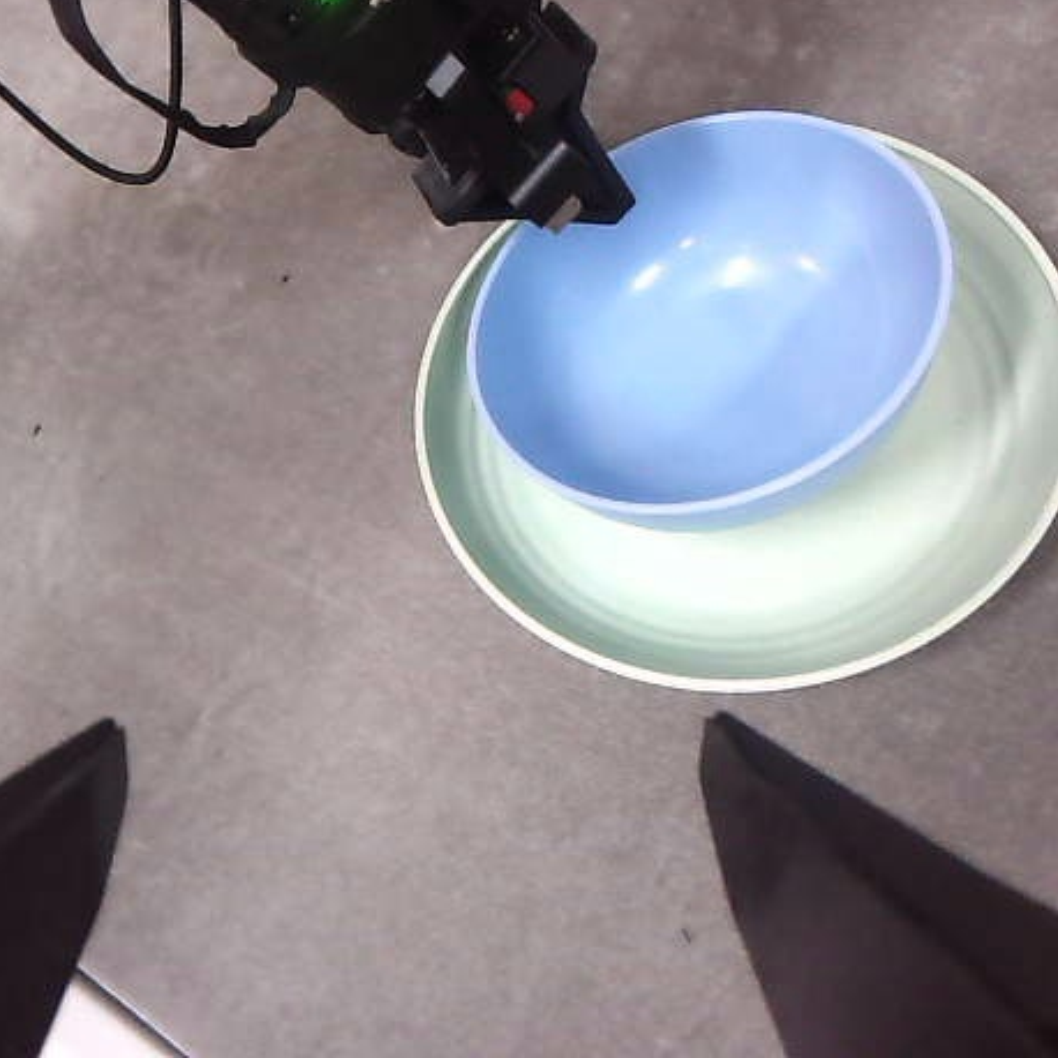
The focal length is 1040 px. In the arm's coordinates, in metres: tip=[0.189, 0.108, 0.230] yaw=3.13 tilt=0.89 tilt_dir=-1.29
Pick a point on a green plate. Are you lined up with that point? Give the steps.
Green plate: at (768, 611)
Going straight down, the gripper lands at: (657, 918)
Error right in the picture ~ 0.043 m
Error up in the picture ~ 0.086 m
Picture right, in the arm's axes = (cos(yaw), sin(yaw)) = (cos(3.13), sin(3.13)) = (-1.000, 0.012)
Picture up, in the arm's axes = (-sin(yaw), cos(yaw)) = (-0.012, -1.000)
Move = error right * picture right + error up * picture up = 0.043 * (-1.000, 0.012) + 0.086 * (-0.012, -1.000) = (-0.044, -0.085) m
Goal = tip + move = (0.189, 0.108) + (-0.044, -0.085) = (0.145, 0.023) m
Length of the move = sqrt((-0.044)**2 + (-0.085)**2) = 0.096 m
Lined up (within 0.02 m)? 0.096 >= 0.02, so no
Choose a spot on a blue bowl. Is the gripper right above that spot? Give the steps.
Blue bowl: at (710, 308)
Going straight down, the gripper lands at: (657, 918)
Error right in the picture ~ 0.040 m
Error up in the picture ~ 0.191 m
Picture right, in the arm's axes = (cos(yaw), sin(yaw)) = (cos(3.13), sin(3.13)) = (-1.000, 0.012)
Picture up, in the arm's axes = (-sin(yaw), cos(yaw)) = (-0.012, -1.000)
Move = error right * picture right + error up * picture up = 0.040 * (-1.000, 0.012) + 0.191 * (-0.012, -1.000) = (-0.042, -0.191) m
Goal = tip + move = (0.189, 0.108) + (-0.042, -0.191) = (0.147, -0.083) m
Length of the move = sqrt((-0.042)**2 + (-0.191)**2) = 0.196 m
Lined up (within 0.02 m)? 0.196 >= 0.02, so no
